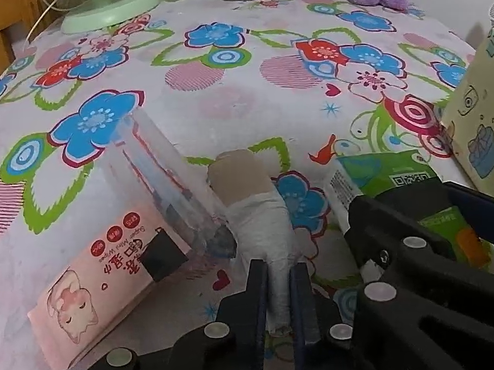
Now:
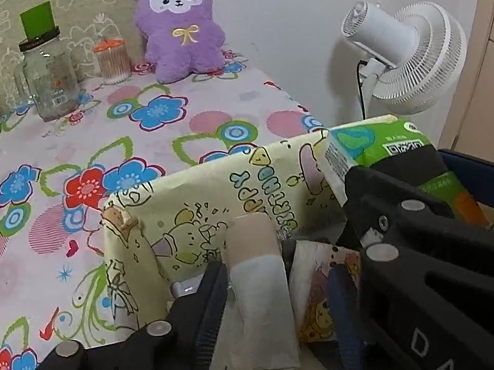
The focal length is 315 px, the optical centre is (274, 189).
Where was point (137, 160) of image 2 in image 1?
[370, 46]
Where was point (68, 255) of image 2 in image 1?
[328, 94]
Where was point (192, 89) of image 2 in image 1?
[389, 15]
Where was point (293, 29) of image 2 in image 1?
[446, 1]
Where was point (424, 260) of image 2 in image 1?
on the gripper
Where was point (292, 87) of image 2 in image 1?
hidden
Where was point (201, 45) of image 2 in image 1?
out of view
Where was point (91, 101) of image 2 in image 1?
out of view
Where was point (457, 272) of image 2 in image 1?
on the gripper
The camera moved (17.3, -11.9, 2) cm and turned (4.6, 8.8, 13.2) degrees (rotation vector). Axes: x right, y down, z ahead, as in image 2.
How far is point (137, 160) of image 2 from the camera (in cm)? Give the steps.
Match in image 1: (370, 46)
Lens distortion: too large to triangulate
Depth ≈ 32.3 cm
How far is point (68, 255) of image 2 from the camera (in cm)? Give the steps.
Match in image 1: (328, 94)
Lens distortion: too large to triangulate
Depth ≈ 23.2 cm
